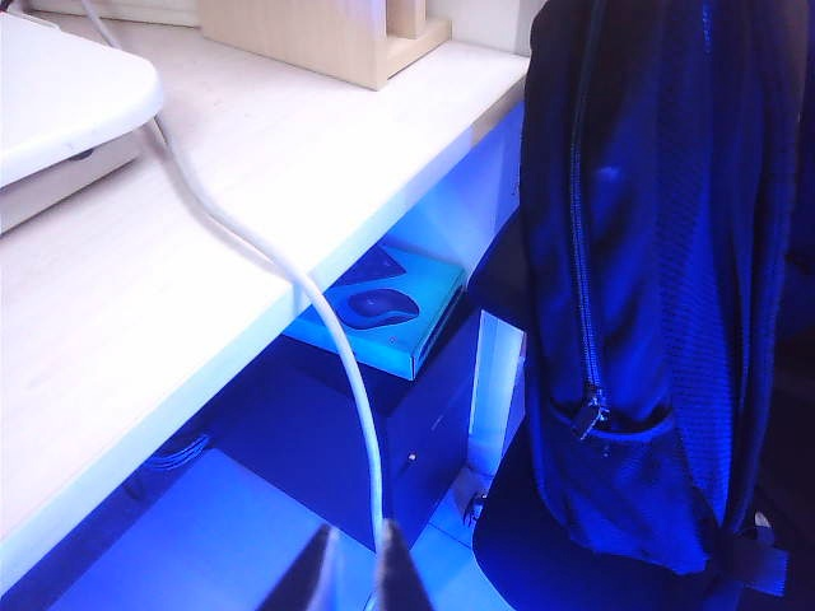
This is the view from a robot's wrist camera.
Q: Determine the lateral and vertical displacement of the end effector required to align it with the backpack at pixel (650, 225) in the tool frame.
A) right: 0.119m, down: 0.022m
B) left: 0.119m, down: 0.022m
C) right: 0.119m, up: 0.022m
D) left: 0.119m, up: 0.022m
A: A
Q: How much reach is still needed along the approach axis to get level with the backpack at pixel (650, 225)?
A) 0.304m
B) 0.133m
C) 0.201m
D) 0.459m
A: C
